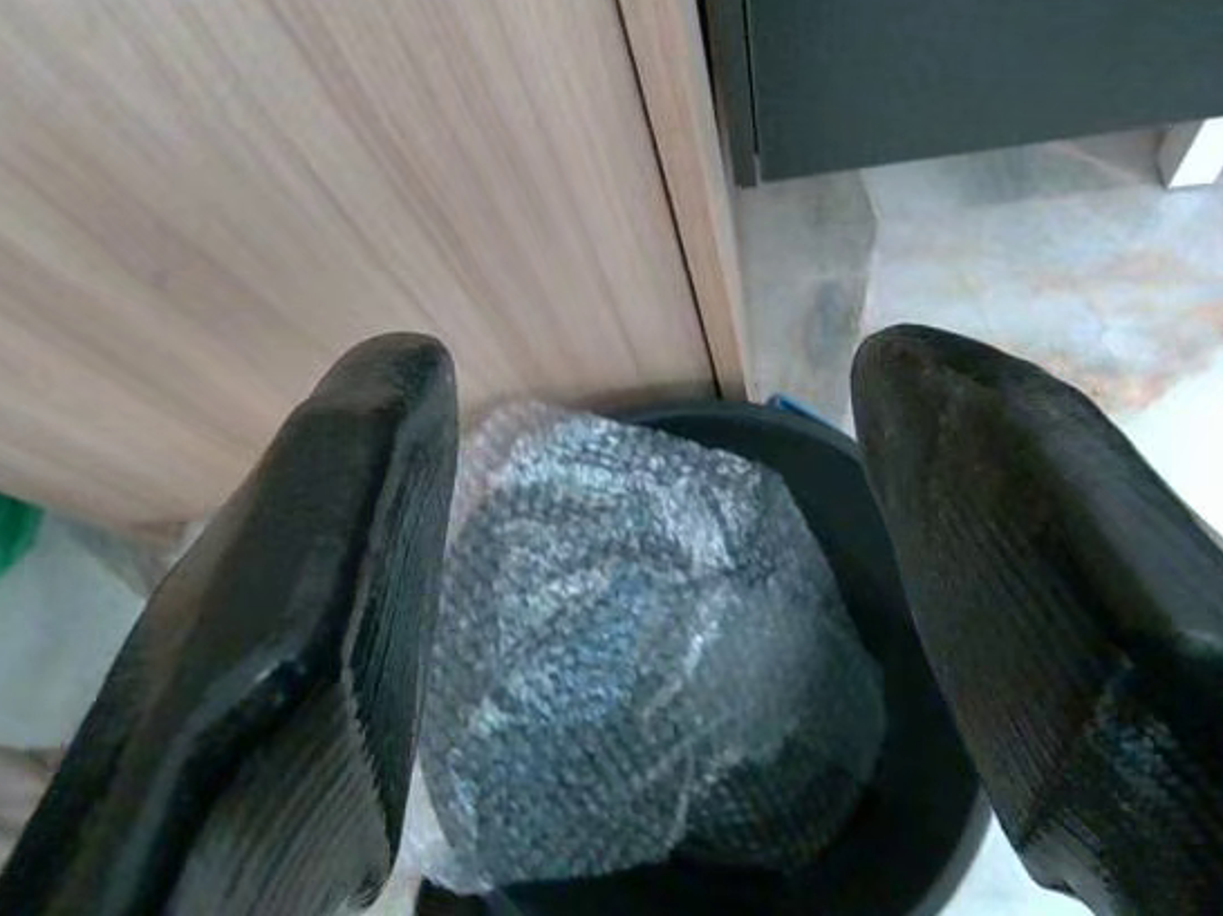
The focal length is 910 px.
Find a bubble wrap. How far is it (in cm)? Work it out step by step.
Location: (655, 686)
Edges: (652, 431), (652, 861)
Size in pixels = 861 - 431 = 430 px
Actual size ≈ 22.4 cm
Depth = focal length × actual size / size in pixels = 910 × 22.4 / 430 = 47.4 cm
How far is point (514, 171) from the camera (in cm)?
33.3
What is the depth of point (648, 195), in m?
0.350
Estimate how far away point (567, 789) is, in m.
0.451
